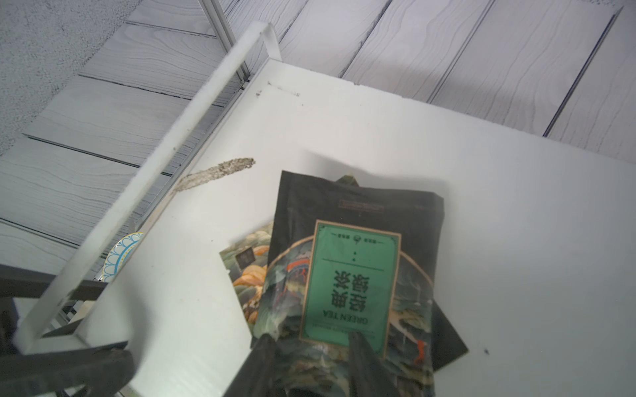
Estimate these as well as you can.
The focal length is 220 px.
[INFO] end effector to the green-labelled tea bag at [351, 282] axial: 0.9 cm
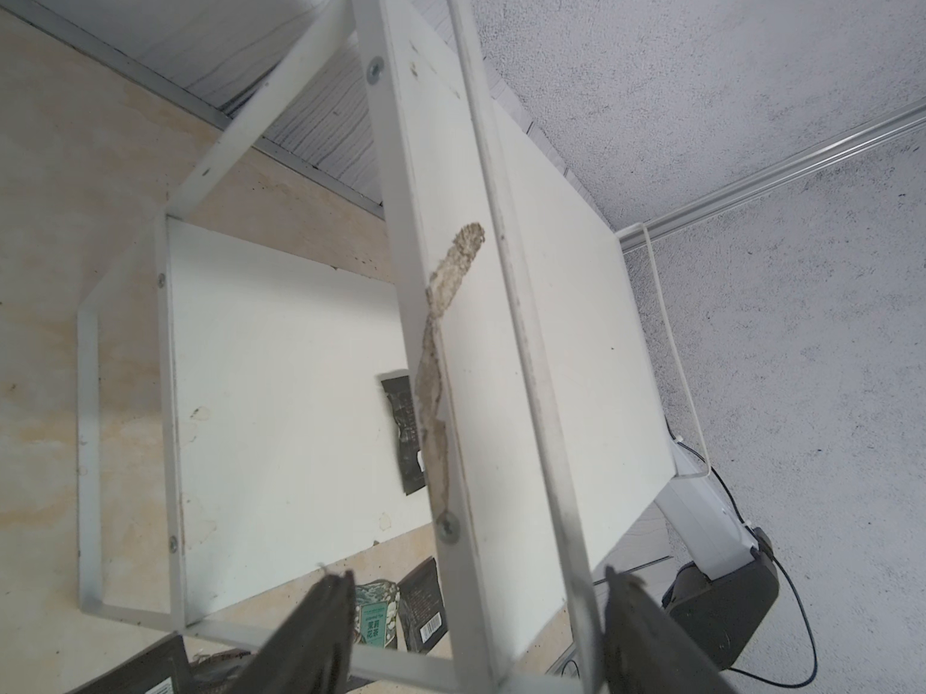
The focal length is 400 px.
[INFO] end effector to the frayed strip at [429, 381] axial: 2.9 cm
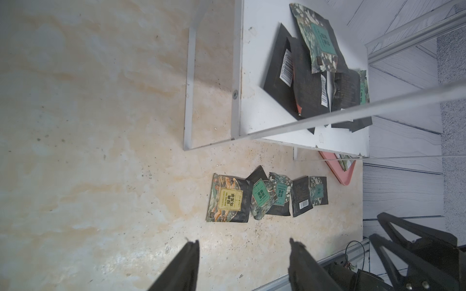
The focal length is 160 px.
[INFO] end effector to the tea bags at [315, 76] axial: 14.4 cm
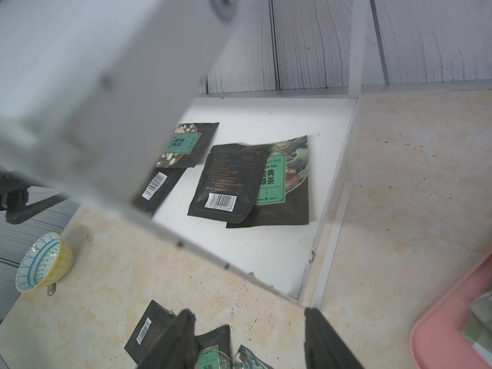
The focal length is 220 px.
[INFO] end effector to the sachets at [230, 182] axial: 14.3 cm
